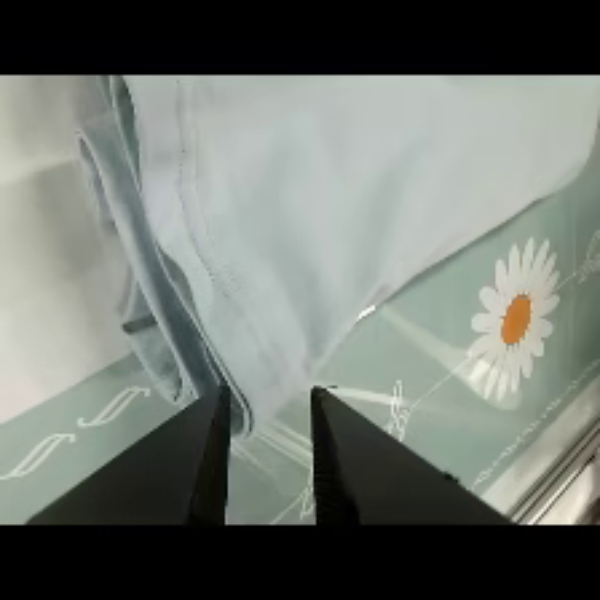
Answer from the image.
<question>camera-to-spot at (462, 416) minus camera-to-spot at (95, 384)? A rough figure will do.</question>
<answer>~0.19 meters</answer>
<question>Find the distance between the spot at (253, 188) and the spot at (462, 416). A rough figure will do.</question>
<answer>~0.25 meters</answer>
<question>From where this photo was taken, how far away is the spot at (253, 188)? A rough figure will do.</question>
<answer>~0.28 meters</answer>
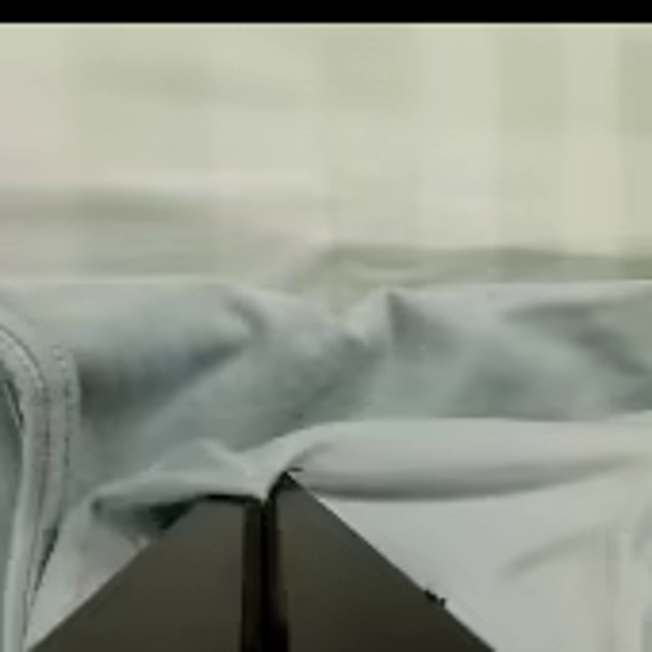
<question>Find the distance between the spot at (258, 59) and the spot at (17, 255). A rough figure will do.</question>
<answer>~0.09 meters</answer>
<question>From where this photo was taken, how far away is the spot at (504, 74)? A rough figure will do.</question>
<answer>~0.32 meters</answer>
